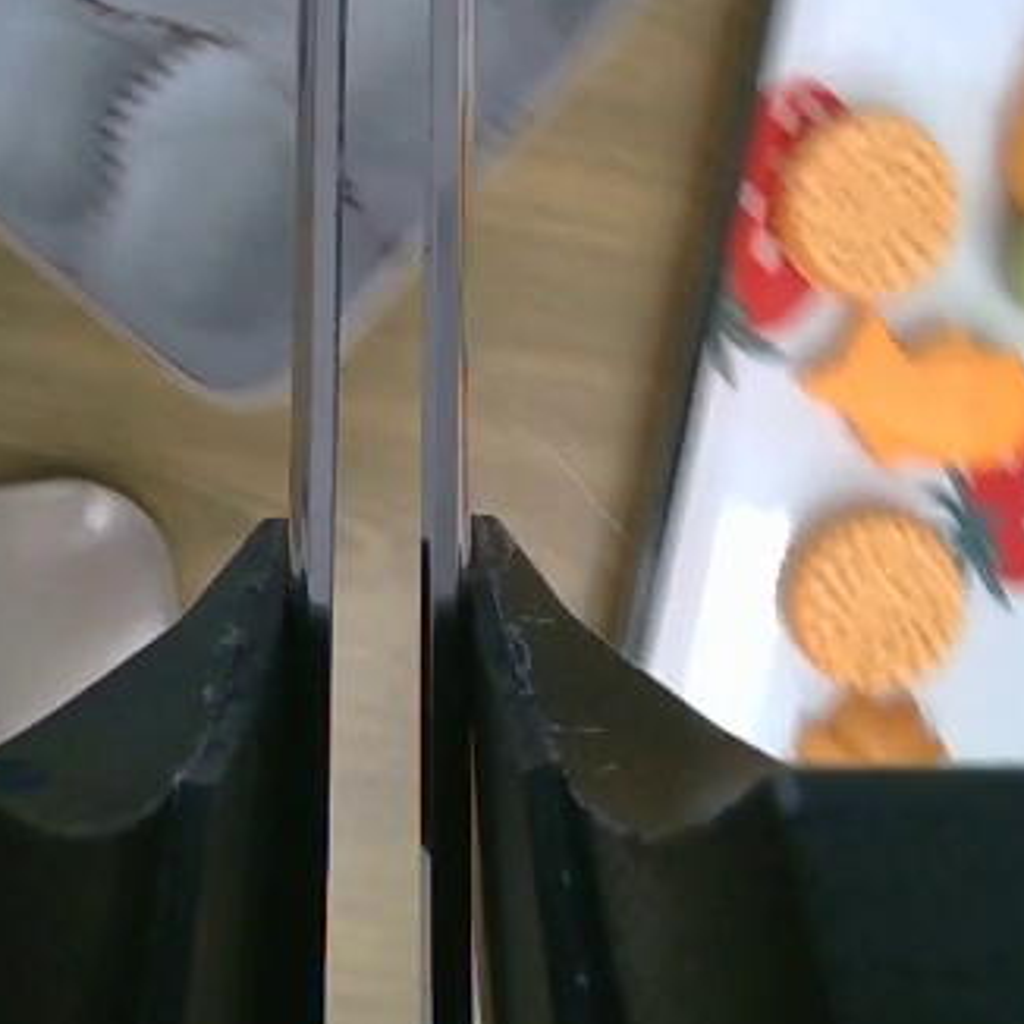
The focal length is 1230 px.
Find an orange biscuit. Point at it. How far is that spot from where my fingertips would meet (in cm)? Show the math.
Where the fingertips would meet: pixel (378, 547), depth: about 14.9 cm
Orange biscuit: pixel (868, 205), depth: about 31.5 cm
Forward = object depth - fingertip depth = 31.5 - 14.9 = 16.6 cm
Right of the fingertips: about 12.4 cm
Down from the fingertips: about -6.8 cm
Distance = sqrt(forward^2 + right^2 + down^2) = sqrt(16.6^2 + 12.4^2 + (-6.8)^2) = 21.8 cm
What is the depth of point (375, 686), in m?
0.327
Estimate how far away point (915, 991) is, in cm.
3.0
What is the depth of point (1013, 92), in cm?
32.7
